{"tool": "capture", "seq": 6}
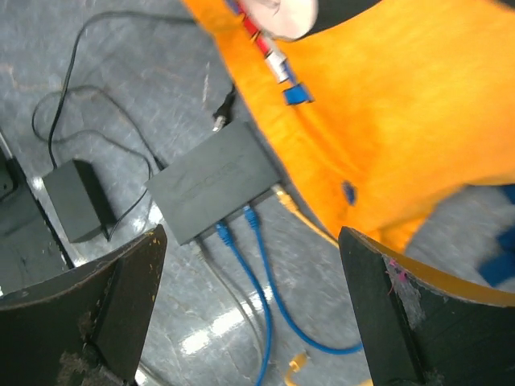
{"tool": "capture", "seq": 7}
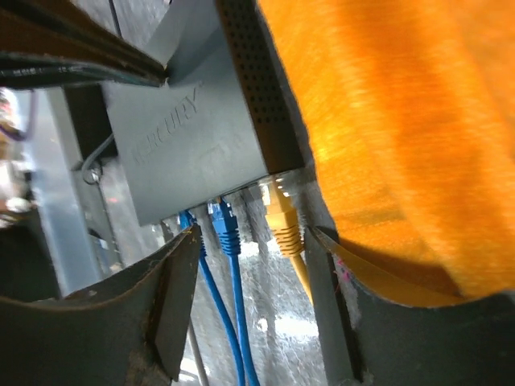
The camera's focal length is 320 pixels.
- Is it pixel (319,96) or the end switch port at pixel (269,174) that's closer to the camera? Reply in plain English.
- The nearer one is pixel (319,96).
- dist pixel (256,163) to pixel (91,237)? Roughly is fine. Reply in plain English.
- Approximately 0.44 m.
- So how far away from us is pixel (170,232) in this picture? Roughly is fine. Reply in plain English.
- Depth: 0.25 m.
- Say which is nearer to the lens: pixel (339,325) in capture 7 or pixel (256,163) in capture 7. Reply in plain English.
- Pixel (339,325) in capture 7 sits closer.
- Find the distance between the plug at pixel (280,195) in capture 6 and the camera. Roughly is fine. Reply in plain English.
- I'd estimate 0.41 m.
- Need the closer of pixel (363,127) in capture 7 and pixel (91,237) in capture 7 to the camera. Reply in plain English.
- Pixel (363,127) in capture 7, by the look of it.
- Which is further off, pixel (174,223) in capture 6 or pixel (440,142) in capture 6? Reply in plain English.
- Probably pixel (174,223) in capture 6.
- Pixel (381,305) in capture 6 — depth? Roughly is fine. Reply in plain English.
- Roughly 0.10 m.
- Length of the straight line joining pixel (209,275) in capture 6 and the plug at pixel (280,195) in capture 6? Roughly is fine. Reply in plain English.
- Just about 0.15 m.
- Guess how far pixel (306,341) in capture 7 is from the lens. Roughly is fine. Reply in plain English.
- 0.17 m from the camera.
